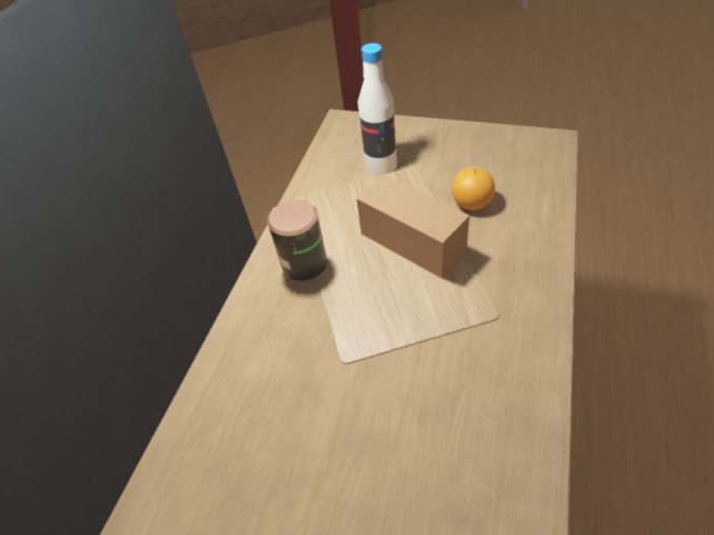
- Checking: how far is pixel 339,234 from the box at 413,225? In centimeters, please. No need to be exact. Digits only.
= 16
- Checking: how far is the can at 298,239 from pixel 446,239? In centimeters, please. No need to be exact. Digits only.
= 21
- Checking: how far is pixel 56,402 from the bottle at 376,115? In centimeters, please. No need to be exact. Digits only.
= 74
- Checking: how far is pixel 621,311 from pixel 482,207? In centimeters, please. No need to be exact. Digits only.
= 118
- Checking: how far is pixel 388,170 from pixel 289,224? In centimeters, please. No need to be exact. Digits only.
= 29
- Find out if the box at 413,225 is farther than 200 centimeters from the camera
(yes/no)
= no
